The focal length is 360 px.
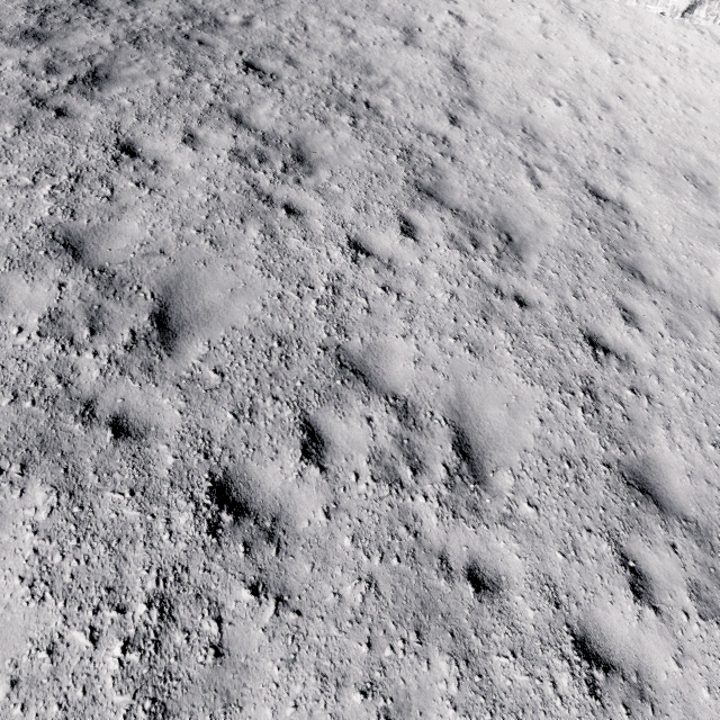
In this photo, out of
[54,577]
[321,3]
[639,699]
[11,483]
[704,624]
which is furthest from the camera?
[321,3]

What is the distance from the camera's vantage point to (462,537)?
4.05m

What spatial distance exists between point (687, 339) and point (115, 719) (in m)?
8.90

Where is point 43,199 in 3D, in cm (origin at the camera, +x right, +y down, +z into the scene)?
(-441, -223, 501)

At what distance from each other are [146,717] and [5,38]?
35.6 ft

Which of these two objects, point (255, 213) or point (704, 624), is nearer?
point (704, 624)

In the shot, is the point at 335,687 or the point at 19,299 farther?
the point at 19,299

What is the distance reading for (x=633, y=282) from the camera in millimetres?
6672

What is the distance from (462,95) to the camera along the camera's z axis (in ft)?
30.2

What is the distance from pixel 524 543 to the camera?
4137 millimetres

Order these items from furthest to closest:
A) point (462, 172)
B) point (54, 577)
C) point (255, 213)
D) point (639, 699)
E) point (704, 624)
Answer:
point (462, 172), point (255, 213), point (704, 624), point (639, 699), point (54, 577)

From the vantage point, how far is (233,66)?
26.1ft

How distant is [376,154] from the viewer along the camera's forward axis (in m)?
7.23

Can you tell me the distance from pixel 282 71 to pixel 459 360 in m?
7.96

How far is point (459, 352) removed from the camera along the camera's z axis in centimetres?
524

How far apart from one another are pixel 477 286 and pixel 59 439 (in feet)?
19.1

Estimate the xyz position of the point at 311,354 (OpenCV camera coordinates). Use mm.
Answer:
(-648, -67, 4770)

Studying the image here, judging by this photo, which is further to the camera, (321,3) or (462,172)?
(321,3)

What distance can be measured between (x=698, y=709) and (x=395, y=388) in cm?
456

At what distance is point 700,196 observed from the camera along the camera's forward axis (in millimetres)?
8297

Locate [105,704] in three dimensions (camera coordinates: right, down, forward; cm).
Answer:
(-201, 272, 284)

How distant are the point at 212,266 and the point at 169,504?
316 cm

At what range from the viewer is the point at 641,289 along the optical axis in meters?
6.62
